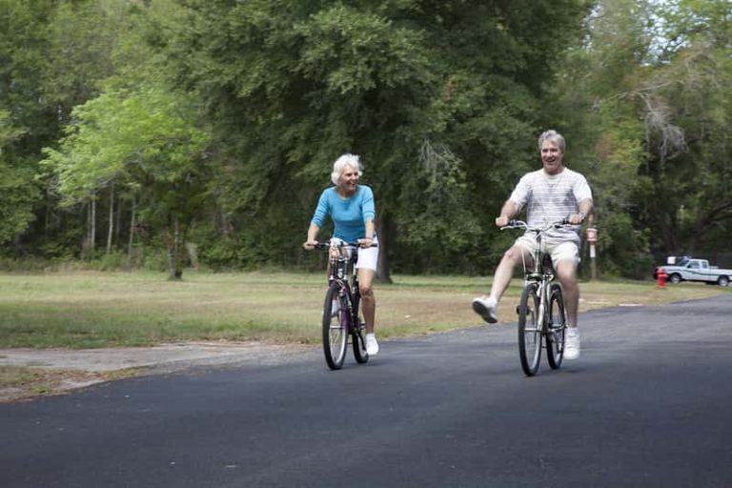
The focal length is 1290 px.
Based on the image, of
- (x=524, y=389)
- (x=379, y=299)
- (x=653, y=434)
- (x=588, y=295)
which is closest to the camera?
(x=653, y=434)

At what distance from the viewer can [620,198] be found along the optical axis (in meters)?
56.5

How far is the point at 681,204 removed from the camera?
71438 mm

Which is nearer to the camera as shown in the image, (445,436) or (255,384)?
(445,436)

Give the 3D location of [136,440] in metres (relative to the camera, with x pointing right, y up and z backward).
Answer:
(-1.29, -1.10, -7.24)

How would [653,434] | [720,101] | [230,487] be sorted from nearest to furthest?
1. [230,487]
2. [653,434]
3. [720,101]

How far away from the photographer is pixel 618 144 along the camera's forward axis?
2237 inches

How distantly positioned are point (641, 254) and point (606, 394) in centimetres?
6383

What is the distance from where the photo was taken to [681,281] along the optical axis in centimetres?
7206

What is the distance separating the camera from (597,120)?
4412 cm

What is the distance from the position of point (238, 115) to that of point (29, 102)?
31.6 meters

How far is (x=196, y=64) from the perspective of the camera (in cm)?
3809

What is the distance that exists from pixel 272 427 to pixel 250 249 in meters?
58.5

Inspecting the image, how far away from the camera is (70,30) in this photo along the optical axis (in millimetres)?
69188

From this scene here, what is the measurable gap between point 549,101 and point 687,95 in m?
18.2

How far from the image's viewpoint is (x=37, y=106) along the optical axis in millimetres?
68750

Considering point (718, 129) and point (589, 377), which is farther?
point (718, 129)

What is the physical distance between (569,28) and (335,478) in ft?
117

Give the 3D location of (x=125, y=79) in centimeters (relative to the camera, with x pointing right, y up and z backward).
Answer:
(-1135, 775, -6084)

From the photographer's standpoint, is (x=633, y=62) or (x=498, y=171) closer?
(x=498, y=171)

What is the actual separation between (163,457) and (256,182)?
1336 inches

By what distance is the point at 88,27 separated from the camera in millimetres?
69375

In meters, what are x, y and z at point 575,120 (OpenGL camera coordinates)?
(6.76, 3.99, -41.69)
